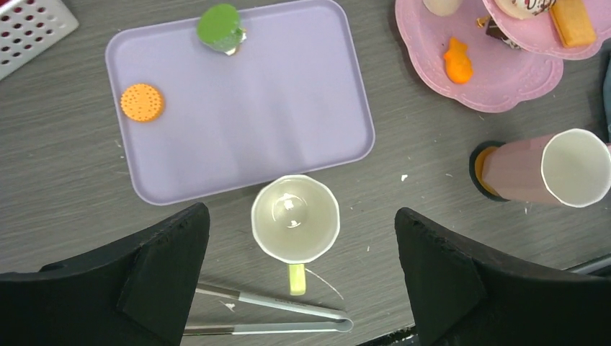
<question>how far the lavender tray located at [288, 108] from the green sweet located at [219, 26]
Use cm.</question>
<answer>approx. 12.5 cm</answer>
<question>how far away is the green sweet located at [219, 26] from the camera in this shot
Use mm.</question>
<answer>approx. 362 mm</answer>
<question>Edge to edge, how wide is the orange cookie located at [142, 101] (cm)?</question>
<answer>approx. 5.2 cm</answer>
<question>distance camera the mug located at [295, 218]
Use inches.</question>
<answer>approx. 15.5 in</answer>
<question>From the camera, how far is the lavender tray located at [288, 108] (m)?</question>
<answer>approx. 0.405 m</answer>
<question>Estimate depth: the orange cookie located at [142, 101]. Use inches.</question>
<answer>approx. 14.8 in</answer>
